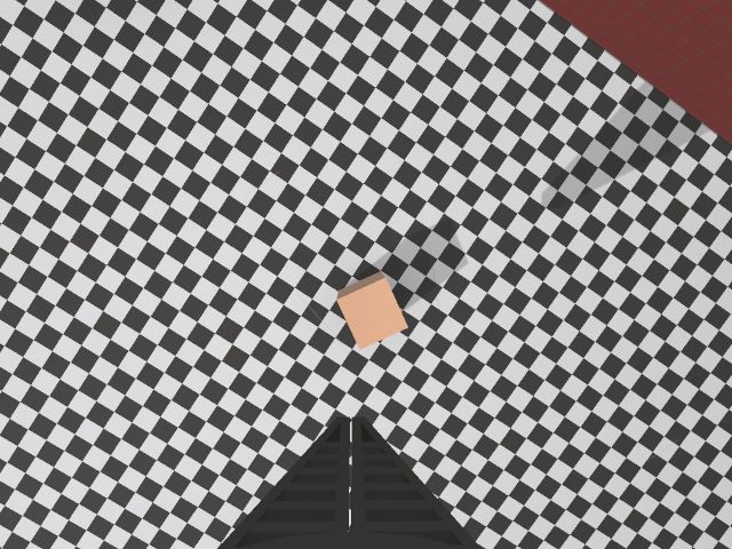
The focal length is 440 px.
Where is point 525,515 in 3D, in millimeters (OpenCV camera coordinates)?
(92, 140, 254)

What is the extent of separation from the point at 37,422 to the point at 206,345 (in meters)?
0.101

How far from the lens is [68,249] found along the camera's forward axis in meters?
0.231

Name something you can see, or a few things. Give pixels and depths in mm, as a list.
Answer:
- block [371, 310]: 205 mm

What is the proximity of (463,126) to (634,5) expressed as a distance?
57.7 cm

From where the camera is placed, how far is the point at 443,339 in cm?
24.3

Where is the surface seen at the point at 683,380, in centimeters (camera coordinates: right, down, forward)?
(18.1, 6.0, 25.0)

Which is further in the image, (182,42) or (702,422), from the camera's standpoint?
(702,422)

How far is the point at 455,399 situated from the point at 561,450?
0.069 m

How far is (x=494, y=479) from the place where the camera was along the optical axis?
25.1 cm

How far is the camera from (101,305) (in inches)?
9.22

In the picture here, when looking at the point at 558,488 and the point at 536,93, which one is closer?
the point at 536,93

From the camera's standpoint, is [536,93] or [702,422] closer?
[536,93]

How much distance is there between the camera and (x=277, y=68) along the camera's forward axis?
227 millimetres

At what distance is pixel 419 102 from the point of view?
231 millimetres

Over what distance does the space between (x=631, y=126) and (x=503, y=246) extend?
0.094 meters

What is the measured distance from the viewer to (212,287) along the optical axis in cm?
23.5

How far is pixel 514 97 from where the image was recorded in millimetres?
232
